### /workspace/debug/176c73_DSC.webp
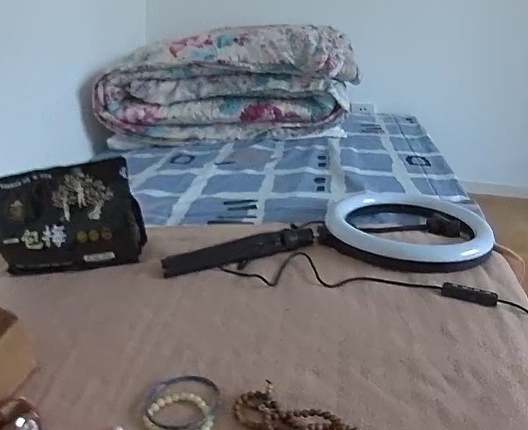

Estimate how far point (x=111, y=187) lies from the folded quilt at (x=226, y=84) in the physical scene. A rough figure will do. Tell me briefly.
698 mm or so.
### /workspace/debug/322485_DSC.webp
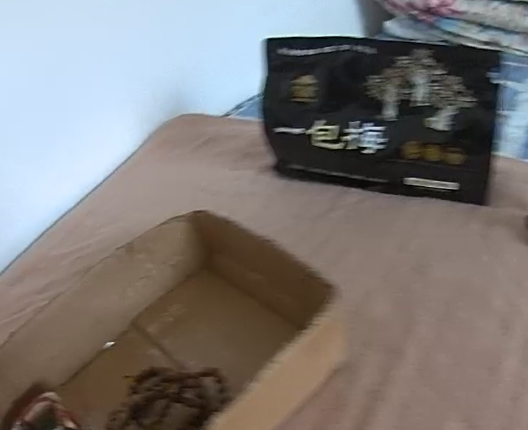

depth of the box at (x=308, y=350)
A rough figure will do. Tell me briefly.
I'd estimate 238 mm.
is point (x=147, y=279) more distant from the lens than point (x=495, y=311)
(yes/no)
Yes.
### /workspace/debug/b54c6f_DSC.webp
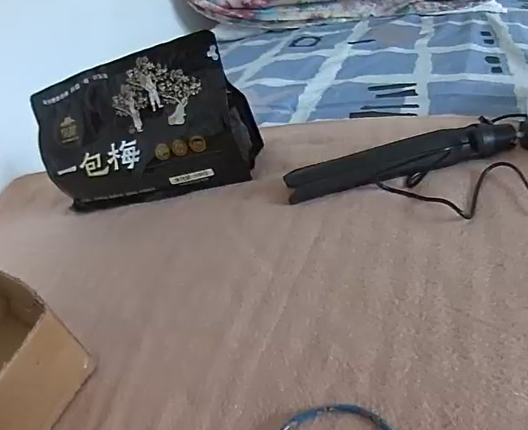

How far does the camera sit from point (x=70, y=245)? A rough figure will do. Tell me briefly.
I'd say 458 mm.
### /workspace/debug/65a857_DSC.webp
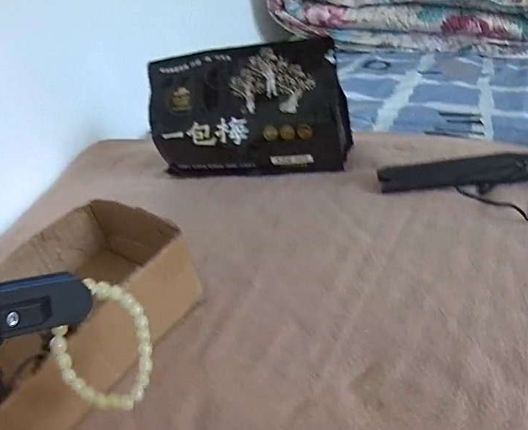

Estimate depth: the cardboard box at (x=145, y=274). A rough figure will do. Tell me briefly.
301 mm from the camera.
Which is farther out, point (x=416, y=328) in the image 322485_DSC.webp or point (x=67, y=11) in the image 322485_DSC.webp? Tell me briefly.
I think point (x=67, y=11) in the image 322485_DSC.webp.
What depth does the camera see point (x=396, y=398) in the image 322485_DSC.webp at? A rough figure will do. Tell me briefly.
Close to 252 mm.
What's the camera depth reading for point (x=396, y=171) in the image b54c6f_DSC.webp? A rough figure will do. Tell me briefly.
368 mm.
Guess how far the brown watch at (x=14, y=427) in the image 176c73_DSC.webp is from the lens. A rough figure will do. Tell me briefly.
Close to 331 mm.
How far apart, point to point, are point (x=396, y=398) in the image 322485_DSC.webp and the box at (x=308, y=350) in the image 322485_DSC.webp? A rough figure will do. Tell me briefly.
It comes to 70 mm.
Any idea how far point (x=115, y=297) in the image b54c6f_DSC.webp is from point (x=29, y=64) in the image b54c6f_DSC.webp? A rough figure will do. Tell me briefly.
573 mm
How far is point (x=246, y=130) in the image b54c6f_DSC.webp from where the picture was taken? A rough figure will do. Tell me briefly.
It's 442 mm away.
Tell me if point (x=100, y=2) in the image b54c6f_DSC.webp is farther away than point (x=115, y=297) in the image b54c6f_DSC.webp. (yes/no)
Yes.
